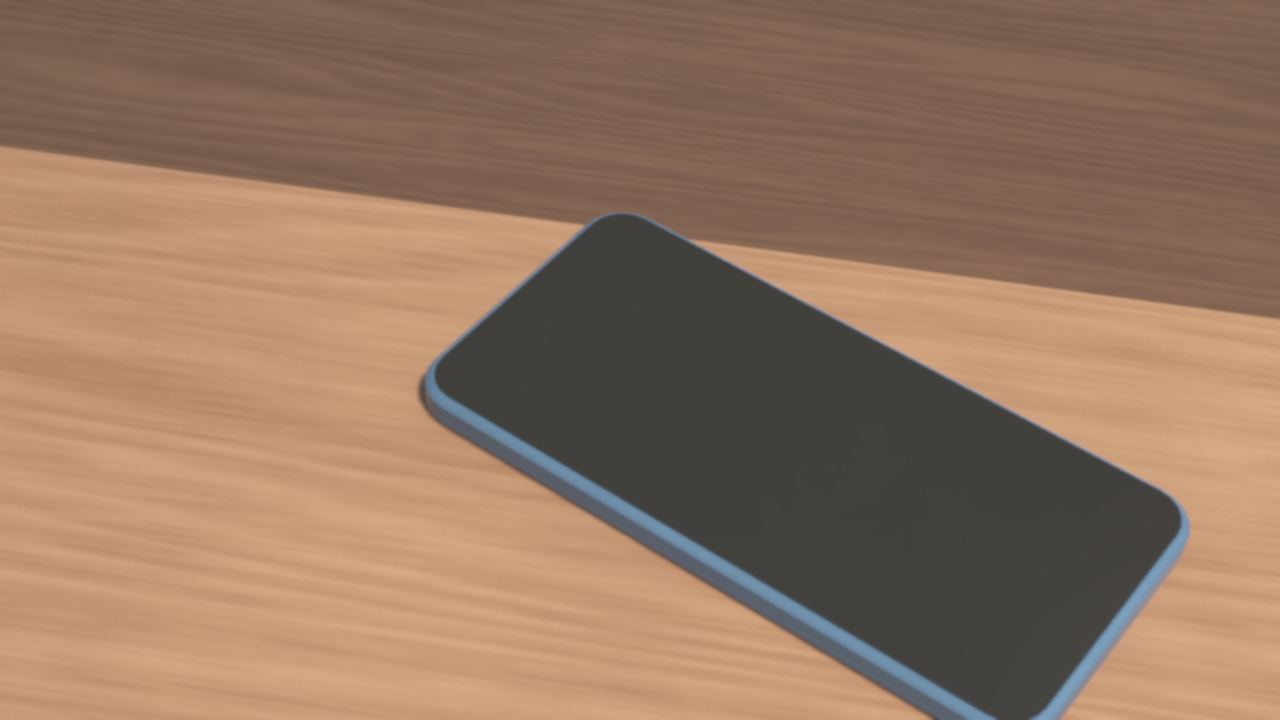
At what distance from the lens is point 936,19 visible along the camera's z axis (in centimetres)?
175.0

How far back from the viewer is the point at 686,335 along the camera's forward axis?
0.499 m

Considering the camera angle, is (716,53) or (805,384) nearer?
(805,384)

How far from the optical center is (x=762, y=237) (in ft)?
5.188

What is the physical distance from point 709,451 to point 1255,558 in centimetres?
11.3

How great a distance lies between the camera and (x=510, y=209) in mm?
1594

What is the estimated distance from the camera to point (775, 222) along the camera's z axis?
1592mm

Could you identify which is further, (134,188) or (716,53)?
(716,53)

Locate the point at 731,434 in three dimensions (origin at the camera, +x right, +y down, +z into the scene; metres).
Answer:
(0.019, 0.015, 0.479)

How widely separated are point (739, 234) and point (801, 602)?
3.744 feet

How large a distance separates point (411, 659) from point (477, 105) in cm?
124.6

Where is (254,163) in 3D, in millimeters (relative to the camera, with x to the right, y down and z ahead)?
(-270, -138, 1620)

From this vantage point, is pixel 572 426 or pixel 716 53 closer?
pixel 572 426

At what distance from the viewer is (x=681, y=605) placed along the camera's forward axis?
0.459 meters

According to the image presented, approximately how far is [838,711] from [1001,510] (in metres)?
0.057

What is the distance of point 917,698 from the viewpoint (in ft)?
1.445

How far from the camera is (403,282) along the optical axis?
51.9 cm
